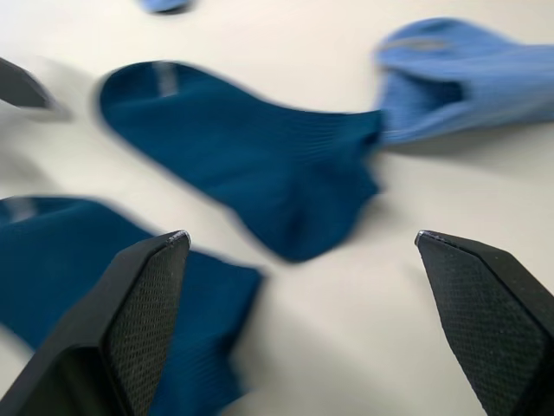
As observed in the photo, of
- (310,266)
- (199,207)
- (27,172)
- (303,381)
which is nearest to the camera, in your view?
(303,381)

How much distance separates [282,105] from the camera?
209 millimetres

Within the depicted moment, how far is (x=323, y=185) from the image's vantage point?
172 mm

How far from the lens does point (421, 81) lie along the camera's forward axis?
0.183 metres

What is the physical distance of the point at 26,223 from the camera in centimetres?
18.0

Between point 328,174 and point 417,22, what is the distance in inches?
5.36

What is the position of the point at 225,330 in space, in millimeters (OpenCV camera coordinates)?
(-20, 50, 137)

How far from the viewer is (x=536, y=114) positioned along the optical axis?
159mm

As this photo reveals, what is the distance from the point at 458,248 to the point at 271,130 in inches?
5.57

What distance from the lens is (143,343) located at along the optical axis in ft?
0.219

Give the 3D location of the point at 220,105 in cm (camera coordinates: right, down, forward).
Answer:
(-3.6, -6.7, 22.1)

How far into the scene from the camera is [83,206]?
189mm

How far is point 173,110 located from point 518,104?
194 mm

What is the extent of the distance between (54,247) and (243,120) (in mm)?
127

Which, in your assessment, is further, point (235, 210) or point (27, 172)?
point (27, 172)

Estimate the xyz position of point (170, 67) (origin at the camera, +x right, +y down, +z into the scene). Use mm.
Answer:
(-77, -102, 246)

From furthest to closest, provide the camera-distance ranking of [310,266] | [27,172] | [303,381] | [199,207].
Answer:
[27,172] > [199,207] > [310,266] > [303,381]

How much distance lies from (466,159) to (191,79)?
0.598 feet

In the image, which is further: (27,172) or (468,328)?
(27,172)

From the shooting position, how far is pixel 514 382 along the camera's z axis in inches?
2.42

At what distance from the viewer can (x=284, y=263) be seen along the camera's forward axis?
154 millimetres

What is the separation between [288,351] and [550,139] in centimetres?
15.8

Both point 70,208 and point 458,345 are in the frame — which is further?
point 70,208
